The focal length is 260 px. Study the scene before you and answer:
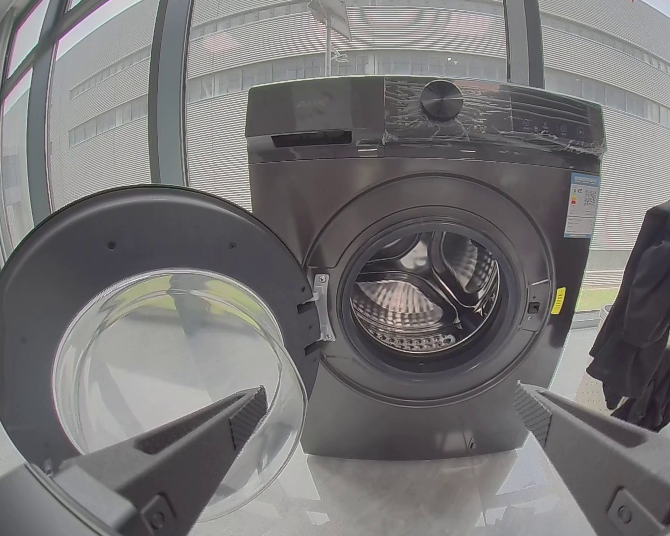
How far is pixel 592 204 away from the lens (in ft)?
0.993

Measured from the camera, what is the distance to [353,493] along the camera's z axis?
20.74 inches

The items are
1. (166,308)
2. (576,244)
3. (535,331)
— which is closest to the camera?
(166,308)

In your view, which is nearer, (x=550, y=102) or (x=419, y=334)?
(x=550, y=102)

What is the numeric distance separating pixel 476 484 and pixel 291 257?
26.96 inches

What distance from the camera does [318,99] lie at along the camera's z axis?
344mm

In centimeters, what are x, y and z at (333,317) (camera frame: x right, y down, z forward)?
(-0.3, 8.7, 47.0)

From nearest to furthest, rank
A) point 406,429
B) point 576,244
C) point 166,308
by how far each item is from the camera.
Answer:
point 166,308 → point 576,244 → point 406,429

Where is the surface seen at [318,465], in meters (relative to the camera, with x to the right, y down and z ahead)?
(-0.061, 0.518, 0.612)

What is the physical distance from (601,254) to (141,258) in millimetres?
1595

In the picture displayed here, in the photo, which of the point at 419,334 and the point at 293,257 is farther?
the point at 419,334

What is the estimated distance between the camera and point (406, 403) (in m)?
0.501

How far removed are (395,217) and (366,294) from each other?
1.309ft

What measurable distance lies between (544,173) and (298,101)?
389 mm

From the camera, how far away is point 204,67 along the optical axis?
97.1 cm

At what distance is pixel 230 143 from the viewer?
3.458ft

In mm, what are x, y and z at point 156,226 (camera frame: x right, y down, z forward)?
(-180, -39, 244)

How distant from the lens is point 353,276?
433 mm

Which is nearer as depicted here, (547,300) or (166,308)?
(166,308)

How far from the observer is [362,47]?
0.830 metres

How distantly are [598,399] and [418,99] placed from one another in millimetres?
923

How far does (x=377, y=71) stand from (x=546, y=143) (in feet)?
2.694

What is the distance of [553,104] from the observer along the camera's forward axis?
0.270 meters
